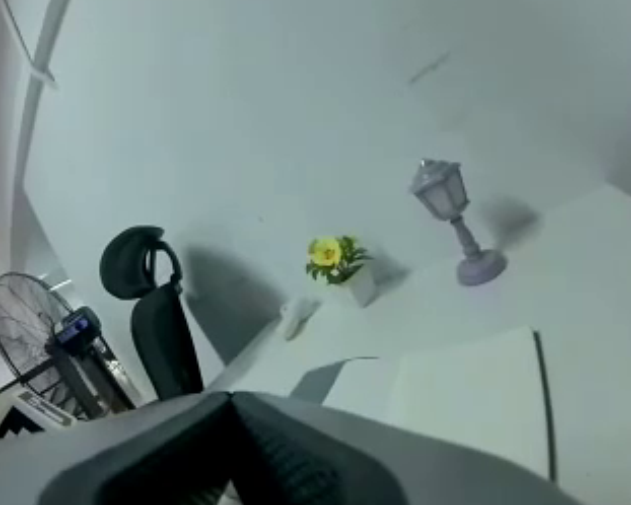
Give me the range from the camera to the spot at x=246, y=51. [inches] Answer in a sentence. The image puts the spot at x=246, y=51 at a depth of 22.1 inches.
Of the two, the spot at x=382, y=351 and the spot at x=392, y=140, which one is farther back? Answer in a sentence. Depth comparison of the spot at x=382, y=351 and the spot at x=392, y=140: the farther is the spot at x=392, y=140.
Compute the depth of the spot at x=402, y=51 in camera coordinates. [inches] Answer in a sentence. From the lens, the spot at x=402, y=51 is about 18.4 inches away.
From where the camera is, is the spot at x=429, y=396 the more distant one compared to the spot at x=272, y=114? no
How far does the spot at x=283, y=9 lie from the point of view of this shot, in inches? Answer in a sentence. The distance between the lens and the spot at x=283, y=9 is 19.6 inches.
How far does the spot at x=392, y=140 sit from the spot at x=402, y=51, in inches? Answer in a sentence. Going straight from the spot at x=402, y=51 to the spot at x=392, y=140 covers 6.1 inches.
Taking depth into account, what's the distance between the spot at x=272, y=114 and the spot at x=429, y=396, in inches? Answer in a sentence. In the real scene, the spot at x=272, y=114 and the spot at x=429, y=396 are separated by 22.2 inches, point to point.
